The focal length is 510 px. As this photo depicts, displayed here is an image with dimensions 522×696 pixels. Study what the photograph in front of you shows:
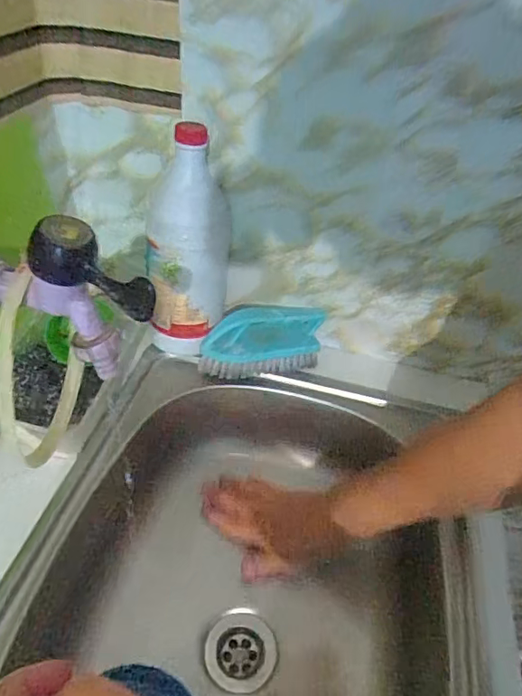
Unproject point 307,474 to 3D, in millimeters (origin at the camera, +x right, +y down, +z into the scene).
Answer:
(57, 154, 629)

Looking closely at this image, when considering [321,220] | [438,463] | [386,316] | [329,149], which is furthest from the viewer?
[386,316]

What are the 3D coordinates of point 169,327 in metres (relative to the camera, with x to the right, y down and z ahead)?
(-0.101, -0.022, 0.565)

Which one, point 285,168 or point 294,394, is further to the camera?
point 294,394

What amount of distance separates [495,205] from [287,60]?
0.23 metres

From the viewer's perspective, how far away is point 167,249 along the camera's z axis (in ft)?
1.68

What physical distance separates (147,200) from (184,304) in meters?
0.14

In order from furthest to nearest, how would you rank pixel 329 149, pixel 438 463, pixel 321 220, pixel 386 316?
pixel 386 316 > pixel 321 220 > pixel 329 149 > pixel 438 463

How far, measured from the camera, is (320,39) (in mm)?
433

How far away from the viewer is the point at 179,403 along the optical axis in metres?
0.58

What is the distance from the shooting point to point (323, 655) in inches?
19.74

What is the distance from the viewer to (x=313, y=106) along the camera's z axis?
0.48m

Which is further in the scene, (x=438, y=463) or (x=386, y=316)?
(x=386, y=316)

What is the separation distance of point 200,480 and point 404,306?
309 mm

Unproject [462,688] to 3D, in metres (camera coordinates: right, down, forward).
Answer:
(0.151, 0.255, 0.388)

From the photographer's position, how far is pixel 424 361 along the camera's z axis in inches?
24.58

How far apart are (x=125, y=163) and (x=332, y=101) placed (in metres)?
0.23

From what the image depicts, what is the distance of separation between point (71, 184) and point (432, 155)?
0.39 m

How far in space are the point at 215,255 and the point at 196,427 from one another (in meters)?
0.20

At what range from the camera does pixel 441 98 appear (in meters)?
0.44

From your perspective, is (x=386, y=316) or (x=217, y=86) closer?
(x=217, y=86)

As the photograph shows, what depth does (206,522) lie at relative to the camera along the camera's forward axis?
23.40 inches

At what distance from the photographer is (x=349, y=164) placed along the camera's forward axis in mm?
495
